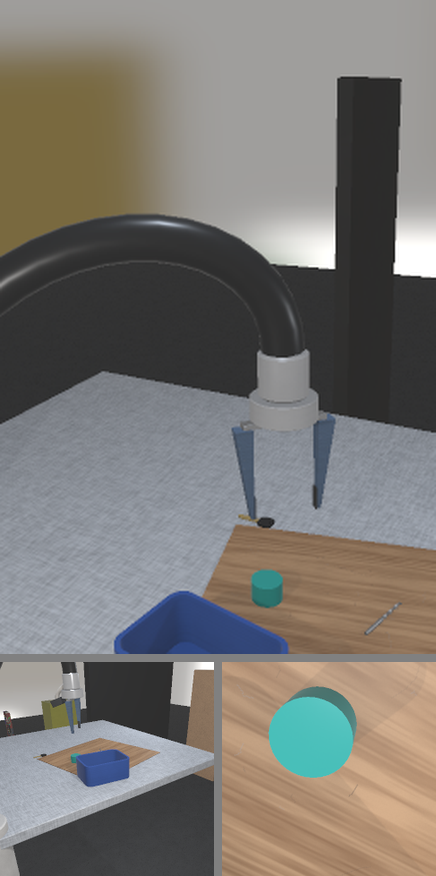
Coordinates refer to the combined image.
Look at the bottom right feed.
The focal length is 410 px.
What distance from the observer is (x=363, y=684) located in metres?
0.19

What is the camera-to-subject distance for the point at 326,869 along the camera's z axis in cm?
22.9

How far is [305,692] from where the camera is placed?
183 millimetres

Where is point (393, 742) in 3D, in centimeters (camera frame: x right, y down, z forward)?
(3.2, -1.3, 19.8)

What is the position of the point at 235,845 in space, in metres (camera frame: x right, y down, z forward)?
(-0.050, 0.041, 0.230)

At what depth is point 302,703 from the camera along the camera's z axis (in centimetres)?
17.1

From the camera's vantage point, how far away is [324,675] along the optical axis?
190mm

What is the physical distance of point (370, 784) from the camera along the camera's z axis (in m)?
0.21

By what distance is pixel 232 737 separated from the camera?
20.7 centimetres

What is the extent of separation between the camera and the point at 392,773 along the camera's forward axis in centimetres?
20.4

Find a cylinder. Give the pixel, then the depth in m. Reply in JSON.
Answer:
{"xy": [313, 732], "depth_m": 0.176}
